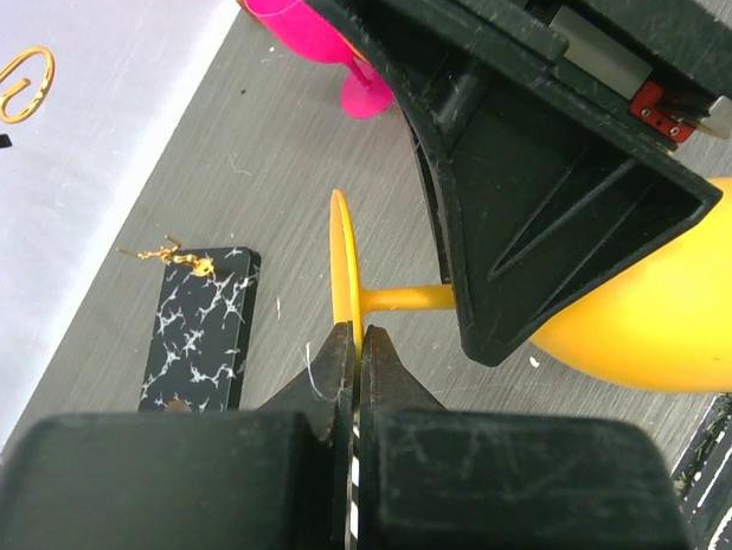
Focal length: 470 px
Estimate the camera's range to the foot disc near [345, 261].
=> ~14.9cm
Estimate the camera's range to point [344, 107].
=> ~53.4cm
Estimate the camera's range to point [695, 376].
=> ~14.1cm
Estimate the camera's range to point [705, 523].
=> ~30.2cm
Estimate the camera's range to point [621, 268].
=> ~11.9cm
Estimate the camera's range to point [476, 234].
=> ~12.3cm
